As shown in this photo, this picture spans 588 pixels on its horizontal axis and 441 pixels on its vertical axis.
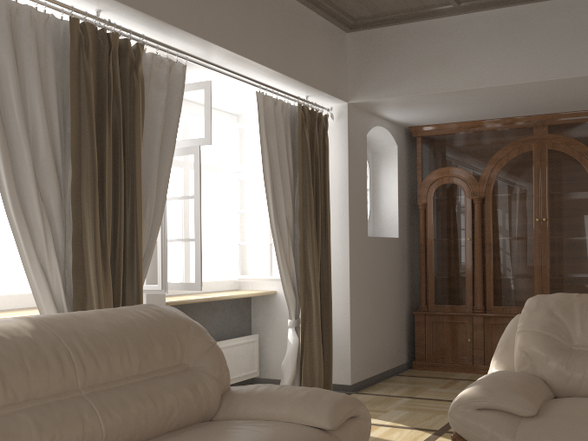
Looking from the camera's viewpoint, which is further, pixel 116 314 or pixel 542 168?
pixel 542 168

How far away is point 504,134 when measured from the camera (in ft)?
23.2

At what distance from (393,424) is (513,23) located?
9.66 feet

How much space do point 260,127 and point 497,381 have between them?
2.62m

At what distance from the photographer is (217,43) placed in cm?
443

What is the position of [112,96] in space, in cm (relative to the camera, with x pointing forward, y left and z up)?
(376, 89, 61)

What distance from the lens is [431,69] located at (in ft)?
19.3

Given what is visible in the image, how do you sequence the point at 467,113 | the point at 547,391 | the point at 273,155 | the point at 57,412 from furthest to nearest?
1. the point at 467,113
2. the point at 273,155
3. the point at 547,391
4. the point at 57,412

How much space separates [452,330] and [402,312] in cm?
48

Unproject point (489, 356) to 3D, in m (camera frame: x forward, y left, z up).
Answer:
(7.00, -1.76, -1.23)

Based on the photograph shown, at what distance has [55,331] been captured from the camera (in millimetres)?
2506

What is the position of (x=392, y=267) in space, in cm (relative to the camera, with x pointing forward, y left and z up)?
(705, -89, -43)

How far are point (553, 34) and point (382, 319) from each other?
2701 millimetres

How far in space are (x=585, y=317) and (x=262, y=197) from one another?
3.38 meters

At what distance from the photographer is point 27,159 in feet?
10.7

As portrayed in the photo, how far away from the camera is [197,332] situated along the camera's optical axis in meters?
3.12

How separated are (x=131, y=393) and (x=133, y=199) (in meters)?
1.43

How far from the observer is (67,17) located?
385 centimetres

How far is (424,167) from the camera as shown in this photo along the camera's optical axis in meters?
7.38

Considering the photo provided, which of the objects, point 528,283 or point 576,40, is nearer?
point 576,40

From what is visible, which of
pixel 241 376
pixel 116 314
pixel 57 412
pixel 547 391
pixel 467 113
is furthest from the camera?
pixel 467 113

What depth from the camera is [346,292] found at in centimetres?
613

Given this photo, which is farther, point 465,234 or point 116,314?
point 465,234
